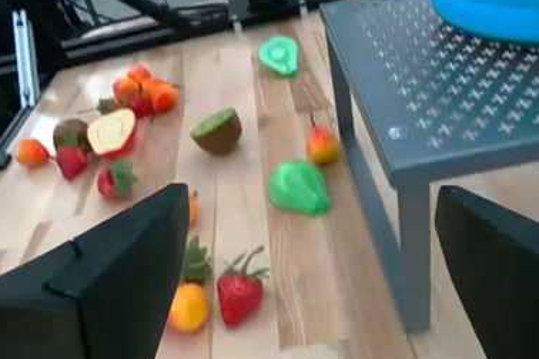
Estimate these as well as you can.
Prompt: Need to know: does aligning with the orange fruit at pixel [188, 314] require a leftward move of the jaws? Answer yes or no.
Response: Yes

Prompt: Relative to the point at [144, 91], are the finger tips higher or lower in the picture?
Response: Lower

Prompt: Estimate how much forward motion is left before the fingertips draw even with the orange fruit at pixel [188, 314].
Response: 14.4 centimetres

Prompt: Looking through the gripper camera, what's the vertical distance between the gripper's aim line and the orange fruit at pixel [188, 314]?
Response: 16.5 centimetres down

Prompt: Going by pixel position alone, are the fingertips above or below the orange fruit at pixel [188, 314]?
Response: Above

